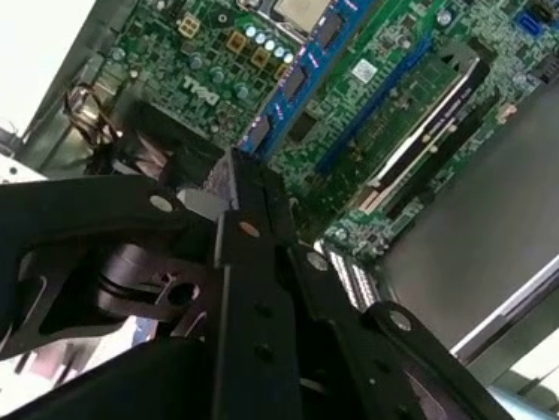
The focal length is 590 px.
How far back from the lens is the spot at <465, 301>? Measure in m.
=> 0.331
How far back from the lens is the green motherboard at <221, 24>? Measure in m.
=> 0.372
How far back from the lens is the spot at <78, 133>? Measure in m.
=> 0.322
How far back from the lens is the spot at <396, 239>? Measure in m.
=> 0.456
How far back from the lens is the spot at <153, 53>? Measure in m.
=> 0.376
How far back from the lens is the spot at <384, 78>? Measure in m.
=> 0.397
